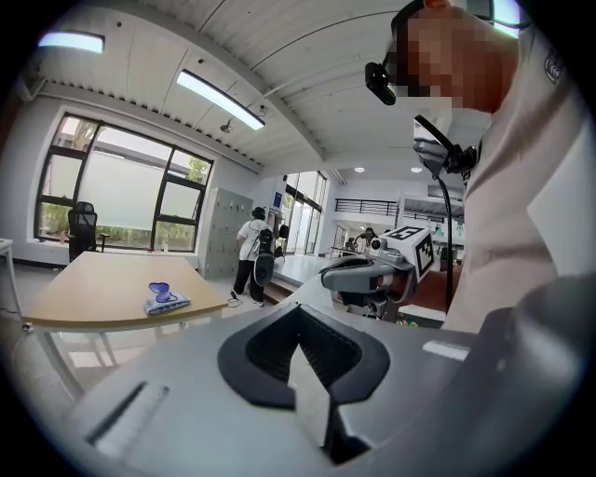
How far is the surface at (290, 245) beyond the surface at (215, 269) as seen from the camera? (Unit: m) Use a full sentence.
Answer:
How much farther the surface at (290, 245) is than the surface at (215, 269) from the camera: 3.10 meters.
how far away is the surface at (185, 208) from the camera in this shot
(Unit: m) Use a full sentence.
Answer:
The z-distance from the camera to the surface at (185, 208) is 2.74 meters.
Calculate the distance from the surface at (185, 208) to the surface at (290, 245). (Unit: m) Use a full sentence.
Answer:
Measured in 3D, the distance from the surface at (185, 208) to the surface at (290, 245) is 4.04 meters.
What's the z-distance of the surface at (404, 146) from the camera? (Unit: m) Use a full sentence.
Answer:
The range from the camera to the surface at (404, 146) is 1.82 meters.
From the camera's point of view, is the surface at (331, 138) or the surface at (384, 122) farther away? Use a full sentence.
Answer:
When the surface at (384, 122) and the surface at (331, 138) are compared by camera distance, the farther is the surface at (331, 138).
